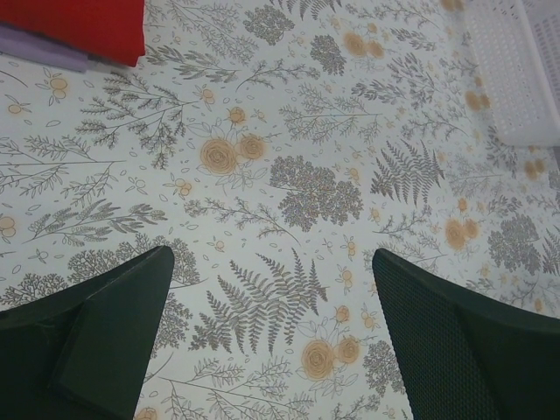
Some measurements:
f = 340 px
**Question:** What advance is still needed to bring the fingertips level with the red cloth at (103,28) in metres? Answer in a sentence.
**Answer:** Measured along the approach axis, the fingertips are short of the red cloth by 0.230 m.

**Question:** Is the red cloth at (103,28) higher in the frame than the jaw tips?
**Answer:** Yes.

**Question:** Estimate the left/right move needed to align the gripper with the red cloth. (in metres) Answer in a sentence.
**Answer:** To be in line with the red cloth, the fingertips should slide 0.148 m left.

